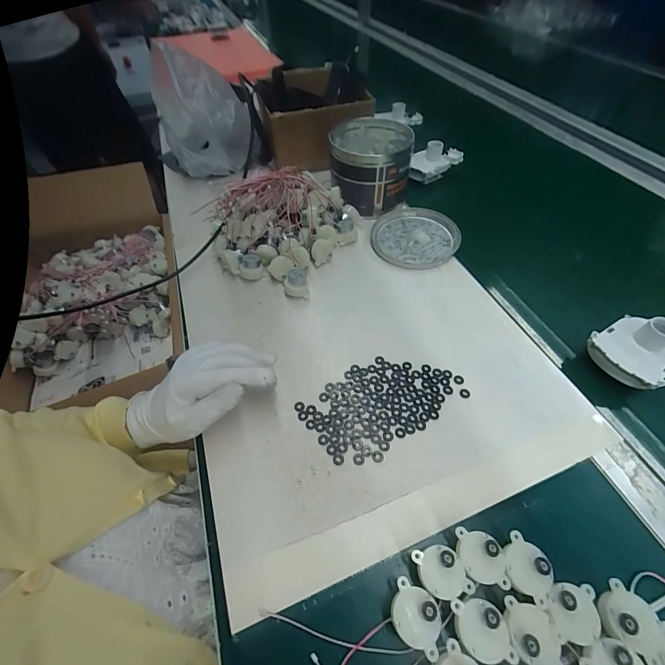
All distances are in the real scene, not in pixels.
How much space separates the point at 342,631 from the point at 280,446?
0.145 meters

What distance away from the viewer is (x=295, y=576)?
25.4 centimetres

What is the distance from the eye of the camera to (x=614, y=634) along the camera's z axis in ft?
0.690

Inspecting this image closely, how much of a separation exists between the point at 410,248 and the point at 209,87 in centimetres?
42.2

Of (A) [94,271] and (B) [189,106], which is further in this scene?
(A) [94,271]

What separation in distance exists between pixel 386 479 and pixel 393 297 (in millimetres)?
234

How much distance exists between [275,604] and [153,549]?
0.336 feet

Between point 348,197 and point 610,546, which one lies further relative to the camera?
point 348,197

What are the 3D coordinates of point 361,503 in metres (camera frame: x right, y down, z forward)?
(0.026, 0.151, 0.282)

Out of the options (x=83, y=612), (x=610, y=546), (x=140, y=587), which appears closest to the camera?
(x=83, y=612)

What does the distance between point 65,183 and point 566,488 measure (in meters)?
0.974

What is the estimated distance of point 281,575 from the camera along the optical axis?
254mm

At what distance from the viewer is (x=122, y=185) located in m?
0.684

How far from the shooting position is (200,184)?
58.7 cm

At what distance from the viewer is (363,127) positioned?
515mm

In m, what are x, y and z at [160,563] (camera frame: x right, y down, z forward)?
(-0.133, 0.179, 0.248)

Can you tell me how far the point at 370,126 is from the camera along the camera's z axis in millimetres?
515

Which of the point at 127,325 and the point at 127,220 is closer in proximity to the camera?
the point at 127,325

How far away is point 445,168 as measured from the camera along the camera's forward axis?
576 millimetres

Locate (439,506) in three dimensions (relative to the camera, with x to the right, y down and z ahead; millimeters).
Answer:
(94, 152, 279)

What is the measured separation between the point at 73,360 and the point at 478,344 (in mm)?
649

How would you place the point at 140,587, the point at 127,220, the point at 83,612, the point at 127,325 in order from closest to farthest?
1. the point at 83,612
2. the point at 140,587
3. the point at 127,325
4. the point at 127,220

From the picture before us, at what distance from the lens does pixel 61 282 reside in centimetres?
56.6
